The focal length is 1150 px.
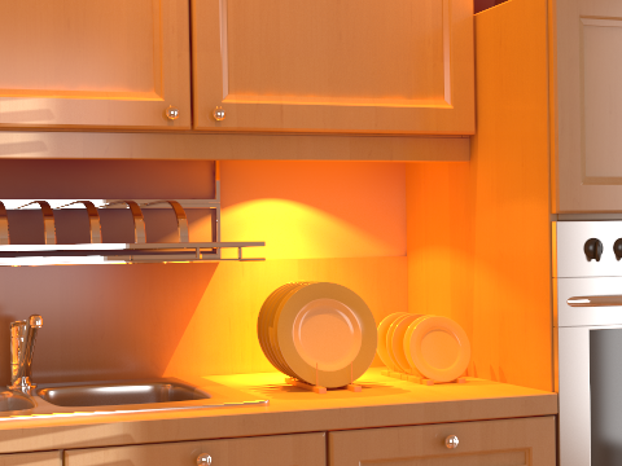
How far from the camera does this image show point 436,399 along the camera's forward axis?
6.68ft

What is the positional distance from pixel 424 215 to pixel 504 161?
35cm

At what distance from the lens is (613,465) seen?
84.9 inches

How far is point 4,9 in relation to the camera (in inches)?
79.9

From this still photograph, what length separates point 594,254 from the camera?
2.13m

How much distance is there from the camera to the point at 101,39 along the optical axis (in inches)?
82.4

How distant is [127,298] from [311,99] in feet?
1.92

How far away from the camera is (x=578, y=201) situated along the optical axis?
84.0 inches

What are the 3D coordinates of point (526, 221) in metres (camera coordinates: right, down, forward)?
(0.41, -0.02, 2.20)

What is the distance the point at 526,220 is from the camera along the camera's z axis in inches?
86.6

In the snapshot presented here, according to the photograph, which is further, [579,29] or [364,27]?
[364,27]

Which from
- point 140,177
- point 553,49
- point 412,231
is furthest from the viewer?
point 412,231

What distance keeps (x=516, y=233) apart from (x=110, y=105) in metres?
0.81

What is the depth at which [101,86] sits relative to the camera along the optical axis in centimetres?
209

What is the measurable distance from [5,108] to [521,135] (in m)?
0.96

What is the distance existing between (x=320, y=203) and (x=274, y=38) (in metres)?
0.49

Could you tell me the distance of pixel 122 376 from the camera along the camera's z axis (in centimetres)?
241

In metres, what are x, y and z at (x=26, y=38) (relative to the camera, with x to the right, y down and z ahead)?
(-0.51, -0.35, 2.04)

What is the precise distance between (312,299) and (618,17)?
770mm

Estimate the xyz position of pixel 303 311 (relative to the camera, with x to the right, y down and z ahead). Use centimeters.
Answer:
(-1, 15, 220)

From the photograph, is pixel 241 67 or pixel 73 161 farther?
pixel 73 161

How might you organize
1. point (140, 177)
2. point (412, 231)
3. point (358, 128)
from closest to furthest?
point (358, 128), point (140, 177), point (412, 231)

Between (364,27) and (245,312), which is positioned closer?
(364,27)
